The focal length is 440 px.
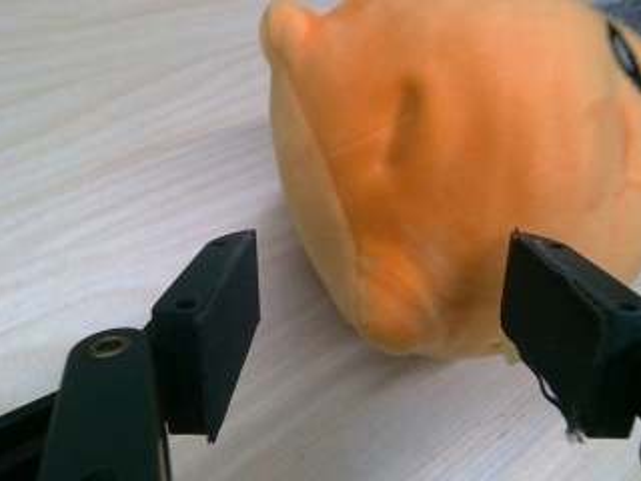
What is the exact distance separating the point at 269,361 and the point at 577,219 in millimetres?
113

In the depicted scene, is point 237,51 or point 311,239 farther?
point 237,51

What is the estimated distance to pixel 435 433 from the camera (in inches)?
6.24

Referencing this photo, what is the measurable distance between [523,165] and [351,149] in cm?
4.6

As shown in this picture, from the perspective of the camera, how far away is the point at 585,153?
0.370 feet

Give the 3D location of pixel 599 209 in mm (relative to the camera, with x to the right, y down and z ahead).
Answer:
(68, -8, 101)

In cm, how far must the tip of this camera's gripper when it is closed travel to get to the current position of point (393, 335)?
2.0

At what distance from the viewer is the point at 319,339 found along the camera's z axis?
0.170m

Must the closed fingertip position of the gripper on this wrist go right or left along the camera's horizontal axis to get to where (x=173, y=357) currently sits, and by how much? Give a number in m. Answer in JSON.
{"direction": "left", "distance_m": 0.039}

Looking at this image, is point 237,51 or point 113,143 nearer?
point 113,143

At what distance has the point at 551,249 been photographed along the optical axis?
86 mm

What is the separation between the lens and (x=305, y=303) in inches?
6.92

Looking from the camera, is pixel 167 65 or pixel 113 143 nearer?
pixel 113 143

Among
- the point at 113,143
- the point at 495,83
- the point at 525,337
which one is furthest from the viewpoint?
the point at 113,143

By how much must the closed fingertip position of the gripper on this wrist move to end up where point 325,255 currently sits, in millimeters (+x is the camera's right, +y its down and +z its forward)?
(-14, -3, 18)

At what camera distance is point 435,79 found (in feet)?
0.380

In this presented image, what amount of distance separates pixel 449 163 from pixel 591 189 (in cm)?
3.5

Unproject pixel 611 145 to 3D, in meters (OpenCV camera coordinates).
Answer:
(0.082, -0.027, 0.117)

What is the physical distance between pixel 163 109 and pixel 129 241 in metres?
0.073

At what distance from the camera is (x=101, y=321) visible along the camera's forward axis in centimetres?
16.0

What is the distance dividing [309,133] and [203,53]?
14.8 cm

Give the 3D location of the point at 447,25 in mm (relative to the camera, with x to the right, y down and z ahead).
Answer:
(35, -59, 116)

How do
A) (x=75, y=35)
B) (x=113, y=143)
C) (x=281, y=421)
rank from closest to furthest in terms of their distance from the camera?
(x=281, y=421) < (x=113, y=143) < (x=75, y=35)

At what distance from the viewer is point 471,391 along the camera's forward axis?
16.9 centimetres

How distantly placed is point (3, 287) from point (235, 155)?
10.4 cm

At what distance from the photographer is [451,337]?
0.359 ft

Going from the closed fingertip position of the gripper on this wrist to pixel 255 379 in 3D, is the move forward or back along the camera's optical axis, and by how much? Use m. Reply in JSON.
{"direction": "forward", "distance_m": 0.046}
